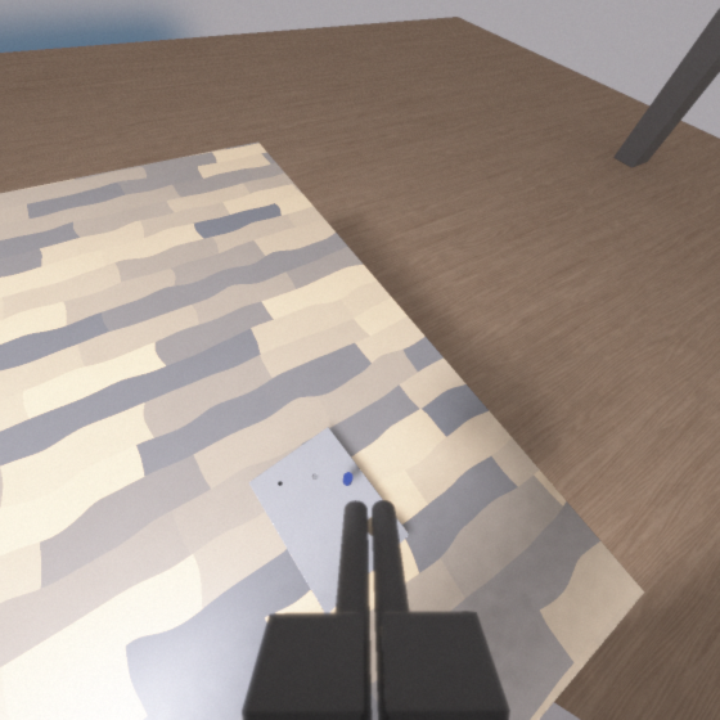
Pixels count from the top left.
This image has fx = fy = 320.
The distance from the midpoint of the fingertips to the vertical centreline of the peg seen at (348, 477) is 6.1 centimeters.
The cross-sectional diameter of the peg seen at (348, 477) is 1.0 centimeters.
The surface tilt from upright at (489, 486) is 90°.
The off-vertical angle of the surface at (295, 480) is 90°.
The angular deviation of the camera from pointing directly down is 32°.
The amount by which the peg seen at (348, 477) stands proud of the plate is 1.9 centimeters.
